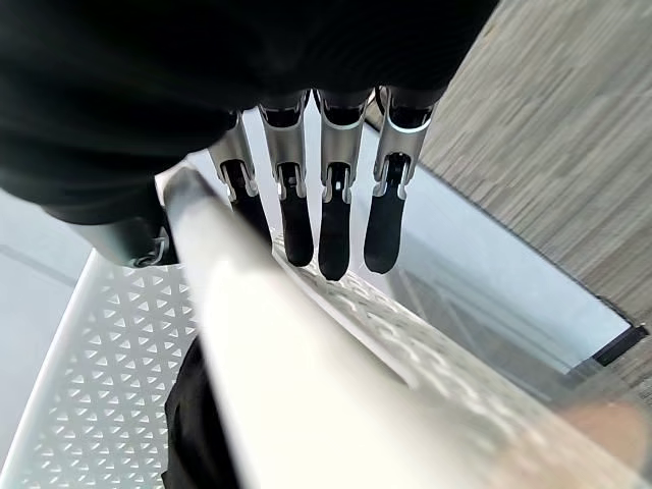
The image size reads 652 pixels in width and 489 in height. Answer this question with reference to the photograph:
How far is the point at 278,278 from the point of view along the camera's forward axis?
8.2 cm

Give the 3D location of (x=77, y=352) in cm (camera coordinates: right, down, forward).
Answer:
(-13.6, 5.4, 18.9)

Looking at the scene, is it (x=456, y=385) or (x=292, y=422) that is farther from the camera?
(x=456, y=385)

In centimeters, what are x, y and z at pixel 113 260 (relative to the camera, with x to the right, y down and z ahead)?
(-5.5, 0.0, 9.0)

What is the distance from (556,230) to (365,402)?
83.3 cm

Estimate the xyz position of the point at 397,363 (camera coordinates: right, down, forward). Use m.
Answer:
(0.035, 0.041, 0.129)

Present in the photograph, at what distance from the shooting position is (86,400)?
0.675 feet

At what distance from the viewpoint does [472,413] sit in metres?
0.130

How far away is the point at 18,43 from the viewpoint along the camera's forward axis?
0.131 feet

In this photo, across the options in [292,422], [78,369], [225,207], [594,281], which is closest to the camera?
[292,422]

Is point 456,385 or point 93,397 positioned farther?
point 93,397

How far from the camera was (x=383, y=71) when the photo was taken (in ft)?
0.212

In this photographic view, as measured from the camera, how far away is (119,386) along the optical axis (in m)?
0.211

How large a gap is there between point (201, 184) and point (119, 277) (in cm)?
11.1

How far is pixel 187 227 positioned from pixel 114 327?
140 millimetres

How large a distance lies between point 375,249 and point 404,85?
6.9 centimetres

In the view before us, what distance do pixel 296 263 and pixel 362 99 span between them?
69mm

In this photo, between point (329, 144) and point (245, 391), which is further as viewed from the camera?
point (329, 144)

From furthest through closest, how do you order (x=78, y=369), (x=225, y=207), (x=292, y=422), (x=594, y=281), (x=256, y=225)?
1. (x=594, y=281)
2. (x=78, y=369)
3. (x=256, y=225)
4. (x=225, y=207)
5. (x=292, y=422)

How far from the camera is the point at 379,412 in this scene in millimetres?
59

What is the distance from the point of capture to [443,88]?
3.04 inches

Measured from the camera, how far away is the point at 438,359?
143 millimetres
